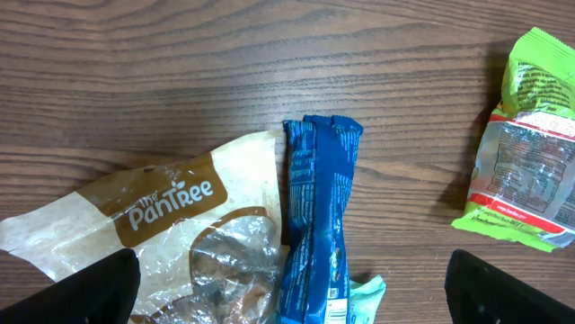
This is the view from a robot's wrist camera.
how far forward must the claw go to be level with the teal packet @ (366, 293)
A: 20 cm
B: 43 cm
C: 9 cm
C

If the hand keeps moving straight where it points, how far until the fingertips are level with the beige snack pouch?
A: 8 cm
B: 4 cm
A

Align with the teal packet @ (366, 293): left or right?
A: right
B: left
A

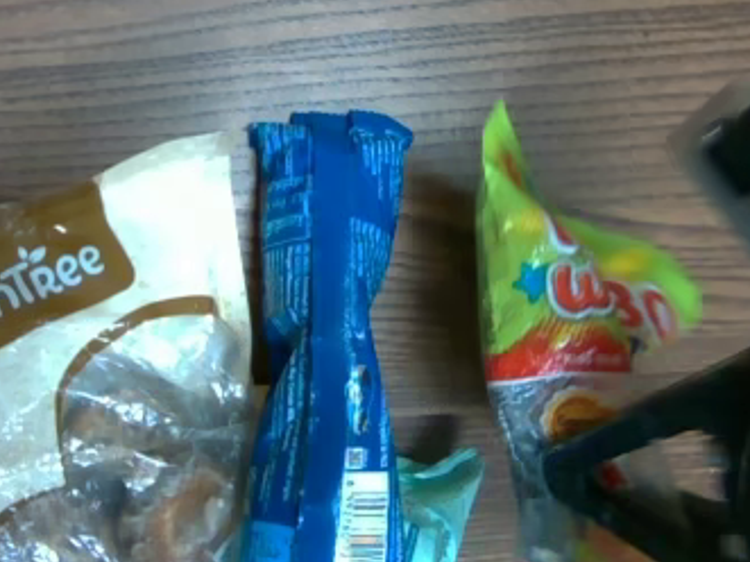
how far forward must the claw go to be level with the blue packet @ (322, 524)
A: 4 cm
B: 8 cm
C: 1 cm
D: 2 cm
B

If the hand keeps moving straight where it points, how far until the fingertips are level with the candy bag @ (590, 297)?
A: 24 cm
B: 12 cm
C: 6 cm
D: 45 cm
B

Align with the candy bag @ (590, 297): left or right?
A: right
B: left
A

